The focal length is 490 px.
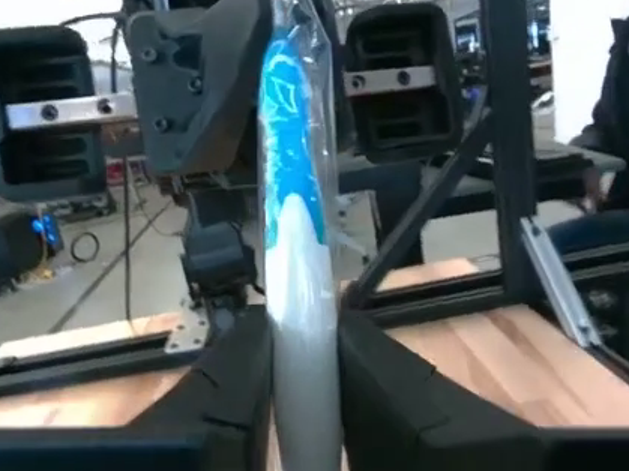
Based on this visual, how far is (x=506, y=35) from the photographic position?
1.714 ft

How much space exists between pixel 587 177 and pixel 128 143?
93.6 centimetres

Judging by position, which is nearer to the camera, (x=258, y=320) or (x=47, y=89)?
(x=258, y=320)

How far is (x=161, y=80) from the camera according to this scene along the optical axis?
0.16 metres

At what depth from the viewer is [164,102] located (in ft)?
0.53

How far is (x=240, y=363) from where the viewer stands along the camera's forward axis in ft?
0.25

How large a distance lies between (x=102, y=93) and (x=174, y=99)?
3.6 centimetres

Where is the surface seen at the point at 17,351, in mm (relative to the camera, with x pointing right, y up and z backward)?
(-445, -175, -675)

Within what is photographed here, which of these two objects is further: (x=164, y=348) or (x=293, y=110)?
(x=164, y=348)

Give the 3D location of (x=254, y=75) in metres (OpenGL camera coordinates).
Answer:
(-0.017, 0.044, -0.133)

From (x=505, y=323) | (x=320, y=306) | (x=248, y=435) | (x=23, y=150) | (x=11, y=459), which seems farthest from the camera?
(x=505, y=323)

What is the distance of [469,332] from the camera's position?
22.95 inches

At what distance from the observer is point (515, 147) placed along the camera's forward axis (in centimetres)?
55.7

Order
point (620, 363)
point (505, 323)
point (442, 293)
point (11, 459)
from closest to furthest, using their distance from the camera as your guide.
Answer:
point (11, 459), point (620, 363), point (505, 323), point (442, 293)

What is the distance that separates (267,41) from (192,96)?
4.6 centimetres

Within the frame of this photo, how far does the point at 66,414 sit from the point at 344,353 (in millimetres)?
551

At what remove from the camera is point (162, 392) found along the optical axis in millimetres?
543

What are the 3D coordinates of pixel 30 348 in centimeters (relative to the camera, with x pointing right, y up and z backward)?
(-42.7, -17.1, -68.2)

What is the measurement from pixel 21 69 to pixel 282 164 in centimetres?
12.2

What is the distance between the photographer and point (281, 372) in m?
0.09

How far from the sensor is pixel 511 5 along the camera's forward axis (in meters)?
0.51

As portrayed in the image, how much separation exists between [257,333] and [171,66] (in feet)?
0.36

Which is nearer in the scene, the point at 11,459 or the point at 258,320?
the point at 11,459
